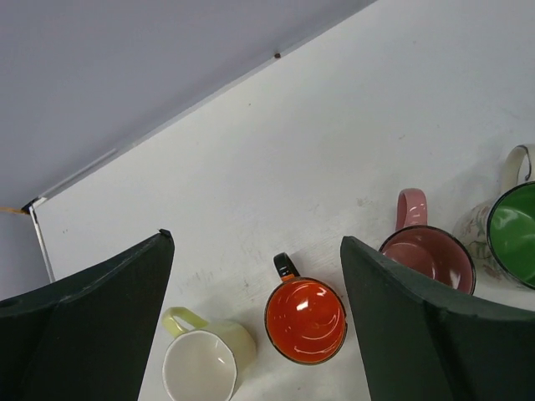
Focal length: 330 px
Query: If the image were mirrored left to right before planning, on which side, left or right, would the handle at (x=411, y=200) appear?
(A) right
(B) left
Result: B
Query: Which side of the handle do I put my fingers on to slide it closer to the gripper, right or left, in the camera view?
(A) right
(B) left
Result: A
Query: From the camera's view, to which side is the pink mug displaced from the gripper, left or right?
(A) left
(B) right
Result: B
